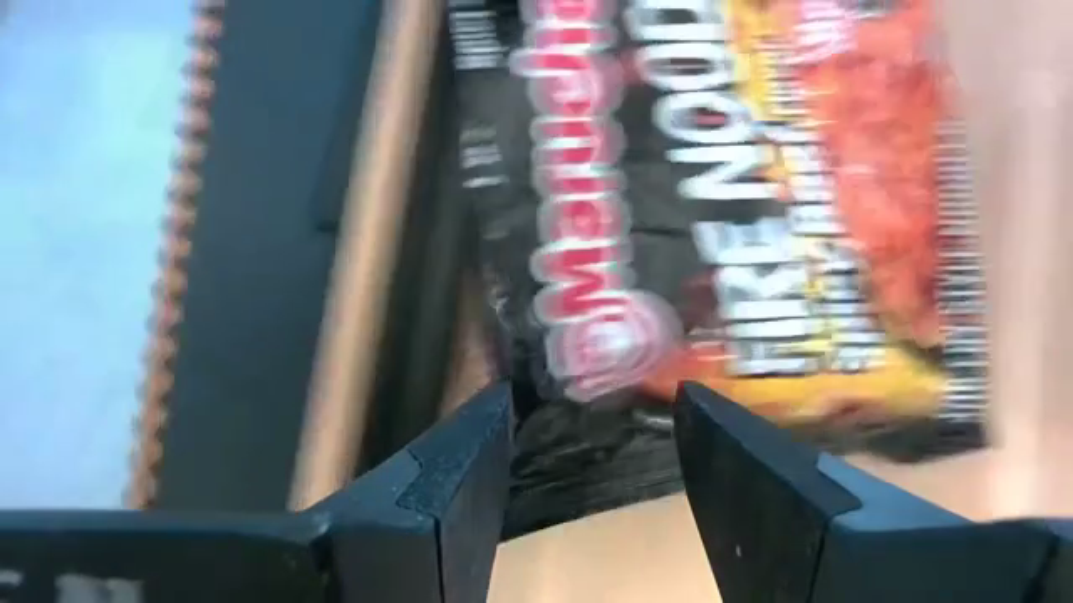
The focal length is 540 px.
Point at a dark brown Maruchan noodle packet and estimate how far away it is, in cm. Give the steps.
Location: (716, 186)
Endpoints: (483, 269), (974, 207)
Size in the image = √((974 - 483)² + (269 - 207)²) = 495 px
Real size ≈ 11.0 cm
Distance from the camera = focal length × real size / size in the image = 540 × 11.0 / 495 = 12.0 cm
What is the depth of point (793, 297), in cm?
11.2
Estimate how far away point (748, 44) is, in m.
0.117
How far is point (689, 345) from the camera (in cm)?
11.1
